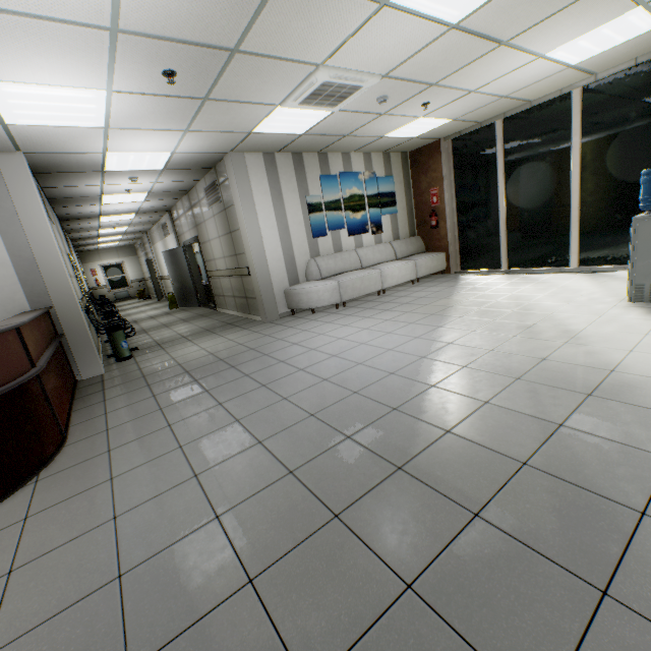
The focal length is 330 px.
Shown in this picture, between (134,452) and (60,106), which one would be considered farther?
(60,106)

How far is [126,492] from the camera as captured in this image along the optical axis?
2.25 meters

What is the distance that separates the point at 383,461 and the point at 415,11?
155 inches

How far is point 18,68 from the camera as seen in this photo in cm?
280

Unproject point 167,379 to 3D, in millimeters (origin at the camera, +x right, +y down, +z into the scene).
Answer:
(-2141, 737, 4406)

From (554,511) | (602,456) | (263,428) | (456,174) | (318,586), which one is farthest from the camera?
(456,174)

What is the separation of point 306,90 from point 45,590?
5.00 meters

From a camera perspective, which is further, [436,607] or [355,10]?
[355,10]

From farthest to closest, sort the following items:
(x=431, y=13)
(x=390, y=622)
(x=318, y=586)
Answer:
1. (x=431, y=13)
2. (x=318, y=586)
3. (x=390, y=622)

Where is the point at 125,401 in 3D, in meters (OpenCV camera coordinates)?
(-2.41, 0.91, 3.92)

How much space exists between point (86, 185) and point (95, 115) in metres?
3.42

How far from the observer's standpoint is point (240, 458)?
241cm

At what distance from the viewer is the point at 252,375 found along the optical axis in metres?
3.99

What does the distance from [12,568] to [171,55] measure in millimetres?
4013

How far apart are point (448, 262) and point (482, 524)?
8.00 metres

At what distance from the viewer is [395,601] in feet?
4.27

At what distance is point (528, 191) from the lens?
271 inches

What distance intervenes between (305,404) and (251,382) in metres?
1.00

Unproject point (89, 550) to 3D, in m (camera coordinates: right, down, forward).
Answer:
(-1.32, 1.26, 1.82)

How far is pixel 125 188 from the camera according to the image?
720 cm

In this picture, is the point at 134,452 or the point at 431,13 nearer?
the point at 134,452

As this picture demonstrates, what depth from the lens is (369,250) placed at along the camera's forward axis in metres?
8.04

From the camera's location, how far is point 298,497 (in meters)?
1.93
